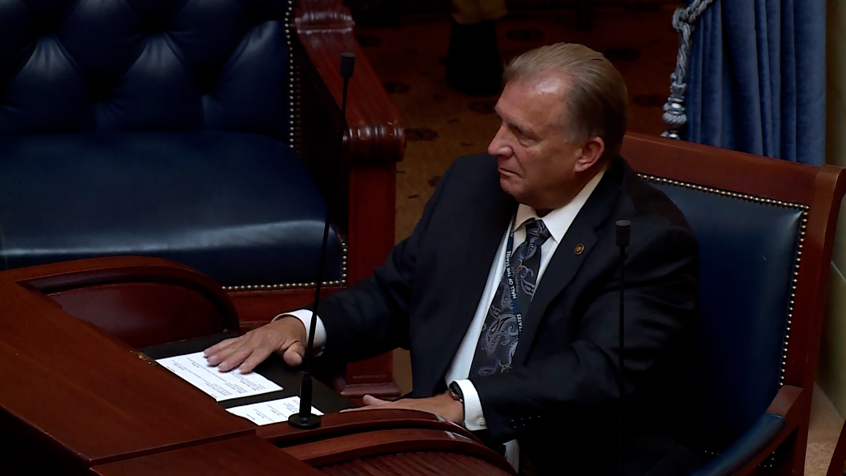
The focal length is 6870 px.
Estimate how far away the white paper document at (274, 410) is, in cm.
1064.7
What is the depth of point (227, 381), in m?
10.803
